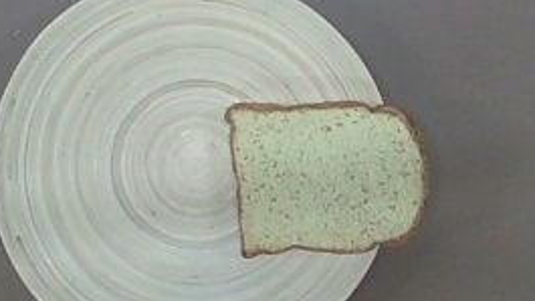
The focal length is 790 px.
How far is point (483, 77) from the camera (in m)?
0.611
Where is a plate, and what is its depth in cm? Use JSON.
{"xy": [114, 203], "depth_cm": 60.3}
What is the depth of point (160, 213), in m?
0.607
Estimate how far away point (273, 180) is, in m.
0.579
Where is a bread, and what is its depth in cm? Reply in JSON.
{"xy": [330, 174], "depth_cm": 56.6}
